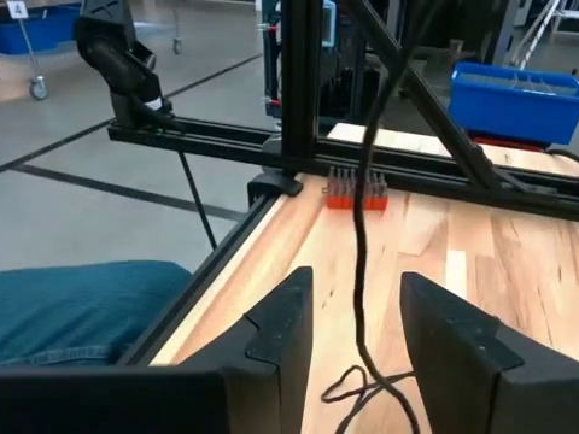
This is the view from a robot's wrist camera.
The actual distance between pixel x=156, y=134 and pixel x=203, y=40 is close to 4769 mm.
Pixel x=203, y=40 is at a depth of 4780 mm.
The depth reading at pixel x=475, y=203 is 423 mm.
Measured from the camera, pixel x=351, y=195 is 414 mm away.
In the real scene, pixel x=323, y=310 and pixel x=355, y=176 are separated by 193 mm, point to point.
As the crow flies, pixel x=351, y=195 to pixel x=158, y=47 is 4642 mm.
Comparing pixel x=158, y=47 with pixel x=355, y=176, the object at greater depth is pixel x=158, y=47.
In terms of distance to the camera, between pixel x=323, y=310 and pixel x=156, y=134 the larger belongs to pixel x=156, y=134.
